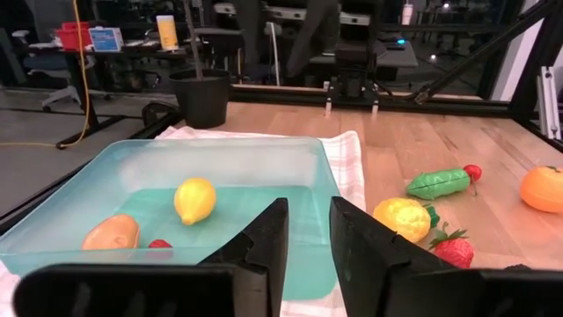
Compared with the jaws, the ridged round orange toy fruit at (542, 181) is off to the right.
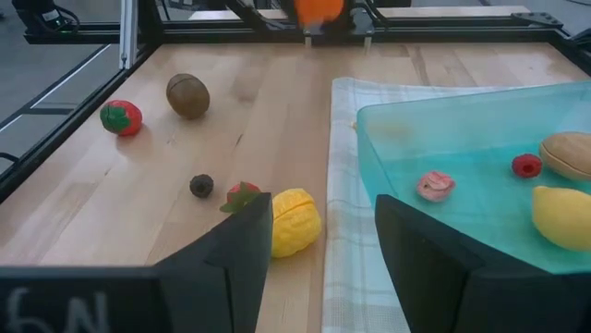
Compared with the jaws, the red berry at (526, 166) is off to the right.
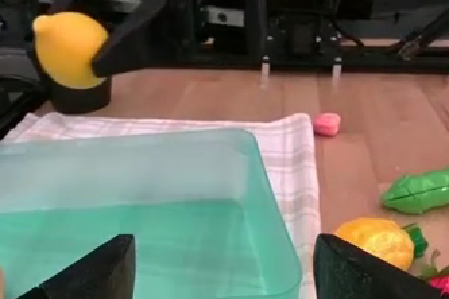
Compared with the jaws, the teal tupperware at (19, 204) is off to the left.
